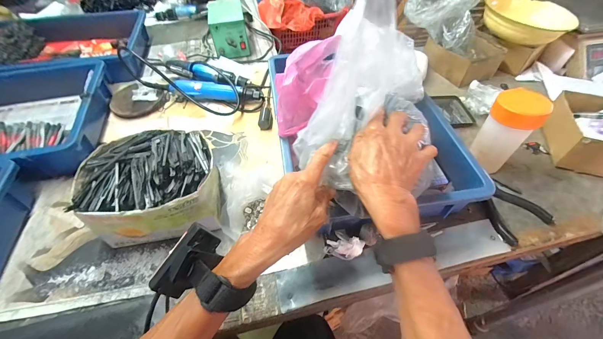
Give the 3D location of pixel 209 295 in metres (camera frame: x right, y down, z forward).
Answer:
(-0.078, 0.106, 0.230)

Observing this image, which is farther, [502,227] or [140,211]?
[502,227]

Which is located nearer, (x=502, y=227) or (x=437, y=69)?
(x=502, y=227)

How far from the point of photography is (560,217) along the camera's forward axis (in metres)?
0.430

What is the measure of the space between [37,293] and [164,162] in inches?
9.46

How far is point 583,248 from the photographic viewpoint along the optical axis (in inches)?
29.93

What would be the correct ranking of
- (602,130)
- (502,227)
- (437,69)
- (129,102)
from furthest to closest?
(437,69)
(129,102)
(602,130)
(502,227)

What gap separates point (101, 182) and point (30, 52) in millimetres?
652

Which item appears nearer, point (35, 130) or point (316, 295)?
point (316, 295)

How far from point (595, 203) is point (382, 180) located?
1.449ft

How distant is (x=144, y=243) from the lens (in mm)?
405

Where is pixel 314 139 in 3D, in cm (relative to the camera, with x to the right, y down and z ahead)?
(1.5, -3.6, 32.1)

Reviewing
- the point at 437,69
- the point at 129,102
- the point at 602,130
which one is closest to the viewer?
the point at 602,130

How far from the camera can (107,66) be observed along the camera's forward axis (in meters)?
0.618

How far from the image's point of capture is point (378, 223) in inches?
9.90

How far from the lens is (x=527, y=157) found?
0.510m

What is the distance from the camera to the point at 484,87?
1.896 ft

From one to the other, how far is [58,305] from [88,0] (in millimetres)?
1084

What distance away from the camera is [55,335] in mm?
320

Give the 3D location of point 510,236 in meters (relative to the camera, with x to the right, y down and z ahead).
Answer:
(0.309, 0.099, 0.403)

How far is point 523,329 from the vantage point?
2.903 ft

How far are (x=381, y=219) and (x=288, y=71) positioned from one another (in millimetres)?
276

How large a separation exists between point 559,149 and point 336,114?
0.463 meters
